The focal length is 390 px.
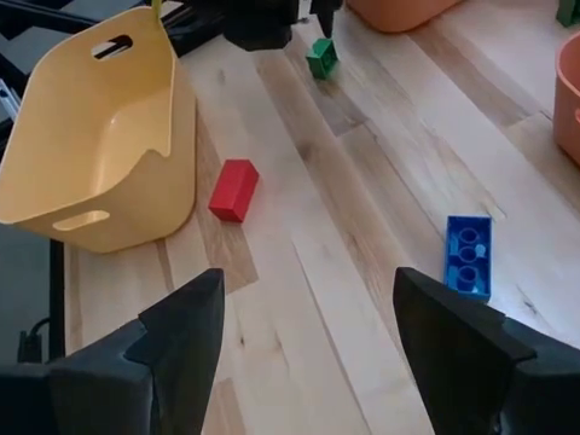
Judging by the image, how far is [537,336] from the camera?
0.070 meters

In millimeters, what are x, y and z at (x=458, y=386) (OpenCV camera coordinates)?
(32, 32, 76)

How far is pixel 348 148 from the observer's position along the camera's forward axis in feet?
1.374

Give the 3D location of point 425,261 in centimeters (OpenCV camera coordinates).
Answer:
(11.5, 3.7, 33.8)

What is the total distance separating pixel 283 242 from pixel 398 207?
0.375ft

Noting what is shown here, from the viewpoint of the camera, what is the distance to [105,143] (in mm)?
544

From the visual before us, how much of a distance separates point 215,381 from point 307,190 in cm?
20.5

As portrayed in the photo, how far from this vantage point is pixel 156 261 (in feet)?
1.408

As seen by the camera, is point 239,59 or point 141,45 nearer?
point 141,45

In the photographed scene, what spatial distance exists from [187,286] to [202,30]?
0.593m

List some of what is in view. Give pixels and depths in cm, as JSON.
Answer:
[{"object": "small green block", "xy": [322, 54], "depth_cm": 45.6}]

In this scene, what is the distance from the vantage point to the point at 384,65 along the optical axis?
1.498 feet

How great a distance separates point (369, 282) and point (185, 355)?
28.9cm

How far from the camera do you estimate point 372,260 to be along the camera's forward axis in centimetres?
35.3

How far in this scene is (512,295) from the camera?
30.5cm

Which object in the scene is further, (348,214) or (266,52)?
(266,52)

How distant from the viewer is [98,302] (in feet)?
1.403

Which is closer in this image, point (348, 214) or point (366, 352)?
point (366, 352)
